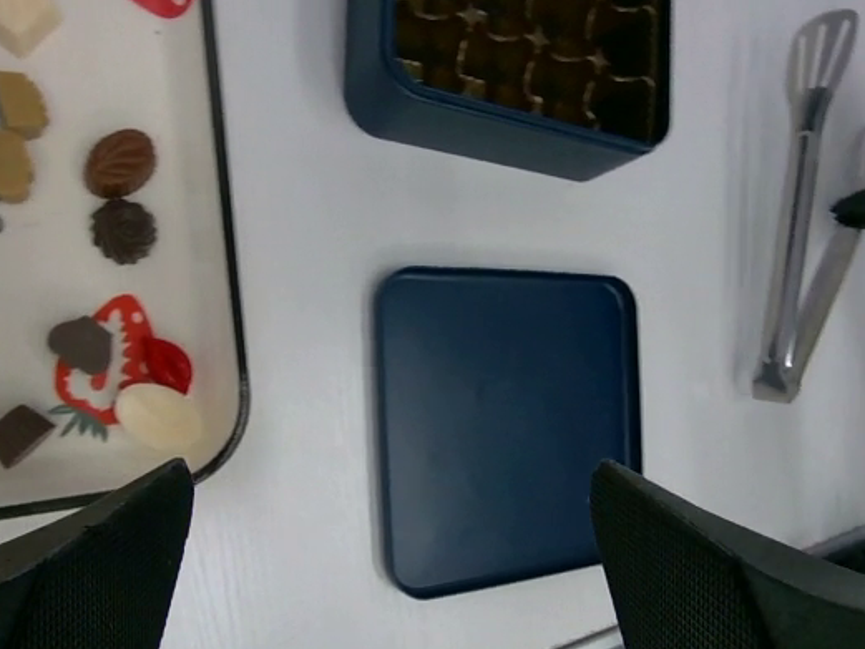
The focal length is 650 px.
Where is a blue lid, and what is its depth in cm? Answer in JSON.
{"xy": [508, 375], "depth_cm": 39.8}
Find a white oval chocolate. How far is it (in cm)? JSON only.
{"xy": [158, 417], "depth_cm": 29.4}
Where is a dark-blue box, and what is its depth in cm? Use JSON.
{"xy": [563, 57], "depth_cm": 37.2}
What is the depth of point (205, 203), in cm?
31.9
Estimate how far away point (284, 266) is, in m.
0.34
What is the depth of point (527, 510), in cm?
40.3
